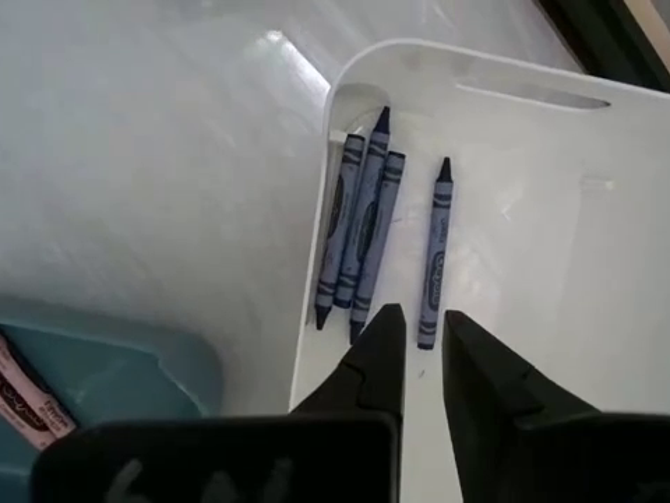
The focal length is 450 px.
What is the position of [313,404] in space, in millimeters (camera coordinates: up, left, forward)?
(-21, 3, 62)

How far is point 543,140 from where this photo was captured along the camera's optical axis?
0.659 feet

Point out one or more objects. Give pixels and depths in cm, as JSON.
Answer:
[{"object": "white tray", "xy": [586, 225], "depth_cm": 20.6}]

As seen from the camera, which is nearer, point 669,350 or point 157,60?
point 669,350

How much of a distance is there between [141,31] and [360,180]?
111mm

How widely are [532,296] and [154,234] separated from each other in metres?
0.181

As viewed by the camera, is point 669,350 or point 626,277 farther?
point 626,277

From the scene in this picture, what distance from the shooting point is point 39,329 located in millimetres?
192

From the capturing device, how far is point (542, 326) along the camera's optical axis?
0.723 ft

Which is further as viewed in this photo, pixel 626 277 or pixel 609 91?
pixel 626 277

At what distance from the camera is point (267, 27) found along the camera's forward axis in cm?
19.6

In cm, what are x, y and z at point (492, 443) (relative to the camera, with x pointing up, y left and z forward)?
(-3.1, -2.5, 6.9)

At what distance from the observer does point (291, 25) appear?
0.195 metres

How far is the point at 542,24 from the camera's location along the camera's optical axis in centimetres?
19.1

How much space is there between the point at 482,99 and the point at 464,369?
0.147 m

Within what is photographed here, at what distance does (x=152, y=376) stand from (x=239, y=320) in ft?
0.157

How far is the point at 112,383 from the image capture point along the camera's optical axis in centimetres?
21.5

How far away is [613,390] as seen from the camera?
0.177m
